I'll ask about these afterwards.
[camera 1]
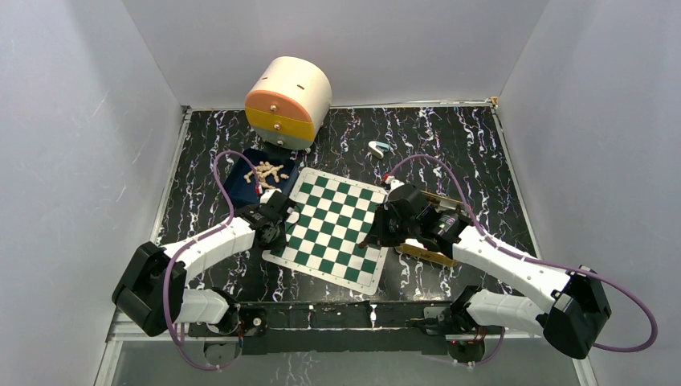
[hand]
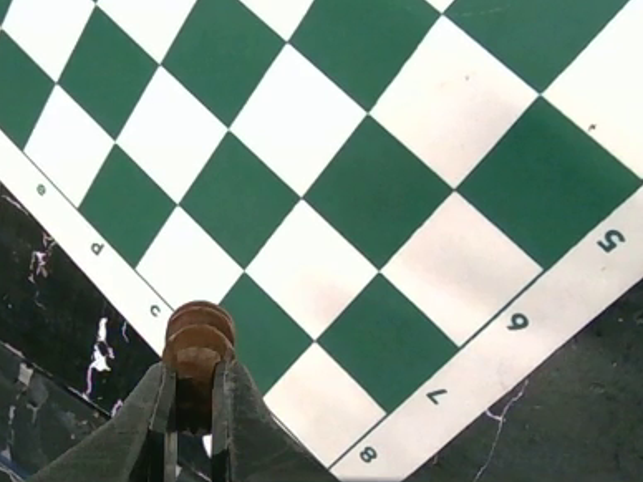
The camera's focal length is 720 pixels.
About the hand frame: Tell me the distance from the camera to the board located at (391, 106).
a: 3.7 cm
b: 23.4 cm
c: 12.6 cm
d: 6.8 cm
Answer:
b
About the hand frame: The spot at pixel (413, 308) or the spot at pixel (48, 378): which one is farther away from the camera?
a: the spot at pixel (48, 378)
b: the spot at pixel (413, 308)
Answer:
a
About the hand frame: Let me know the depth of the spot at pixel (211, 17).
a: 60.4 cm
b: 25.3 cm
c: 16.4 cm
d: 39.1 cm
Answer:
b
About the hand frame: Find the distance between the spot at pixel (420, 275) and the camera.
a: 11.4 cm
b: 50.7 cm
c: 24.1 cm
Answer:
c
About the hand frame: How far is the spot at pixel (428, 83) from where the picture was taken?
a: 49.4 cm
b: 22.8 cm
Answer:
b
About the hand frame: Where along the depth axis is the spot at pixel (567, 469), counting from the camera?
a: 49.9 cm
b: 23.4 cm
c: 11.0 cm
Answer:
b
